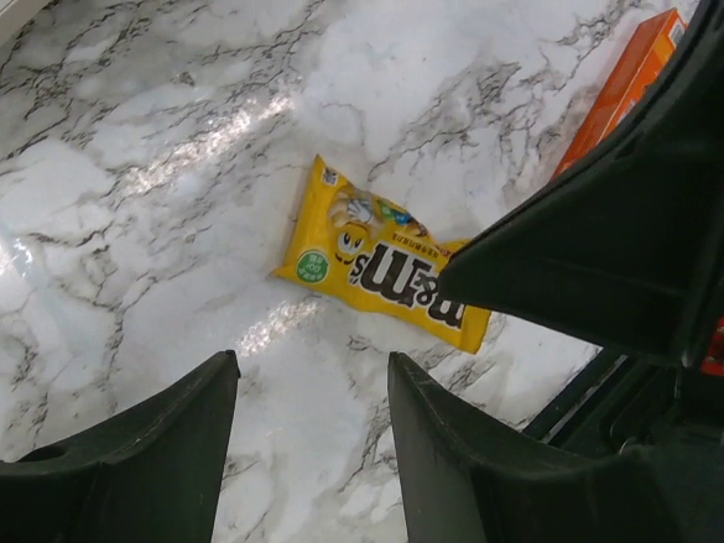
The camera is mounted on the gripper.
Q: Which do the jaws come closer to, the yellow packet or the orange pack? Tell me briefly.
A: The nearer one: the yellow packet.
